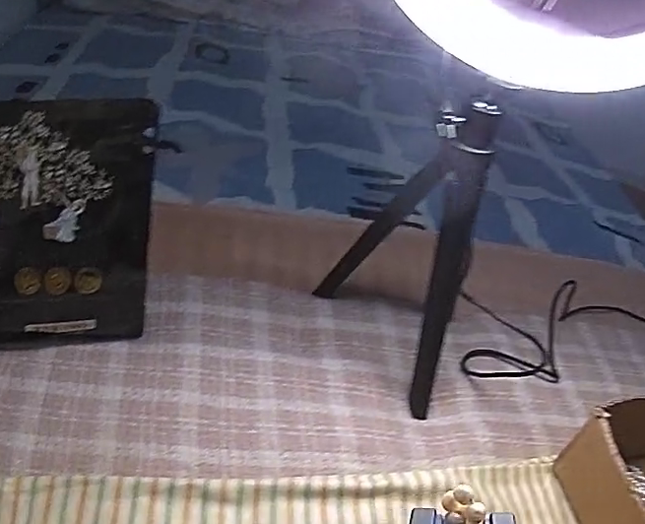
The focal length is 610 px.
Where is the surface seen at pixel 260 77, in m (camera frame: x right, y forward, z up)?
(-0.095, 0.834, 0.262)

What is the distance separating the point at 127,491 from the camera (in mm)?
295

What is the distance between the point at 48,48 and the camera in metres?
0.81

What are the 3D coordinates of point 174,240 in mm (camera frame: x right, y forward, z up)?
(-118, 476, 20)

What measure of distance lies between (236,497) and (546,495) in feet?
0.65

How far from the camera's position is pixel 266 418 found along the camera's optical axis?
0.36 m

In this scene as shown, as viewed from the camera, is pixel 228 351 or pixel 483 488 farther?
pixel 228 351

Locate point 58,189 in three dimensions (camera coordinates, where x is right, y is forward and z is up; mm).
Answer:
(-155, 331, 47)

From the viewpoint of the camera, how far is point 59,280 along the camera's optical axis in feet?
1.13

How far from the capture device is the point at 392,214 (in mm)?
408

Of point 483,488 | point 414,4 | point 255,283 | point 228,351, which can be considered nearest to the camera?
point 414,4

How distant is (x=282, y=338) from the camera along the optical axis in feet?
1.38

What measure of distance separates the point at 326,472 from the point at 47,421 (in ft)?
0.55

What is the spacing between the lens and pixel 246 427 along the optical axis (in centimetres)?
35.1

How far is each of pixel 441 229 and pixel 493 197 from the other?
1.247 feet

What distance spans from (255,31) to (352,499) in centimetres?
88.9

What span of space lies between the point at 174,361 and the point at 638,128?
1.82 metres

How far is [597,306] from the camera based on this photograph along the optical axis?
21.47 inches

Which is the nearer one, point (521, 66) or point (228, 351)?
point (521, 66)

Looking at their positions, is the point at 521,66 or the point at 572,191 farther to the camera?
the point at 572,191

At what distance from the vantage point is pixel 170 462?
1.044 feet

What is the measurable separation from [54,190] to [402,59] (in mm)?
870

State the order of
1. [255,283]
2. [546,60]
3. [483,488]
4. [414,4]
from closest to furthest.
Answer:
[414,4] < [546,60] < [483,488] < [255,283]
